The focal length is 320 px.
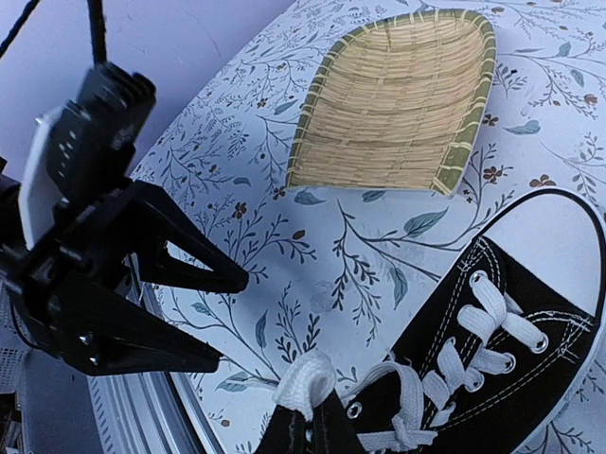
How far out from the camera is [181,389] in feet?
0.78

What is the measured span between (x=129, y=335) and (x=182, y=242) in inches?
2.70

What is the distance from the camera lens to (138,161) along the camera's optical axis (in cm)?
61.3

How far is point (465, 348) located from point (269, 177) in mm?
236

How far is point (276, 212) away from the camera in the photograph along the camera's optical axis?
10.90 inches

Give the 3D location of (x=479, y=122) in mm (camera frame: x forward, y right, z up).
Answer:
(168, 105, 62)

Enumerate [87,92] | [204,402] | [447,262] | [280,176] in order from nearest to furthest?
[87,92], [447,262], [204,402], [280,176]

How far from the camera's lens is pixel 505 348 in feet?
0.37

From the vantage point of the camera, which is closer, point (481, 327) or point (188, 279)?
point (481, 327)

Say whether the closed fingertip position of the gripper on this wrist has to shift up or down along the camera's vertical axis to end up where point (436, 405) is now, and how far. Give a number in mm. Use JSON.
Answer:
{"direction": "down", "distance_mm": 19}

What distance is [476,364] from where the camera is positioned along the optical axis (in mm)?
108

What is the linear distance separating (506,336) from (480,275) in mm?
30

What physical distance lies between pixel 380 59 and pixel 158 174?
357 millimetres

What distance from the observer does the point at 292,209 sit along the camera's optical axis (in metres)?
0.27

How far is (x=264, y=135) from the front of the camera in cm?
34.6

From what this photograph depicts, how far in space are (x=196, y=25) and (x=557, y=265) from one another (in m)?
0.68

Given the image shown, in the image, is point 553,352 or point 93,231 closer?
point 553,352

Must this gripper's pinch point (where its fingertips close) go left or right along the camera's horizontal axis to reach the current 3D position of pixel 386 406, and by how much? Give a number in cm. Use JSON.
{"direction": "right", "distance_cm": 3.4}

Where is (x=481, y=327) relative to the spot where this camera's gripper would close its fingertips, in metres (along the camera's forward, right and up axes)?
(0.018, 0.069, 0.011)

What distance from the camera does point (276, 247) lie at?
257 mm

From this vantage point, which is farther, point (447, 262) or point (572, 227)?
point (447, 262)

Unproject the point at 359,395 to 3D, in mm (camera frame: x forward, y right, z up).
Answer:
(135, 26, -80)

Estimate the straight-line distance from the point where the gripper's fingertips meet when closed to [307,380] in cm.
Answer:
1.9

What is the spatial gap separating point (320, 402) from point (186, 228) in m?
0.13

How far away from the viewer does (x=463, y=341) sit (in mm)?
115

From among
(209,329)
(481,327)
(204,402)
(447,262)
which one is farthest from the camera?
(209,329)

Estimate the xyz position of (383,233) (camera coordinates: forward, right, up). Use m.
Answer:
(0.212, 0.053, -0.005)
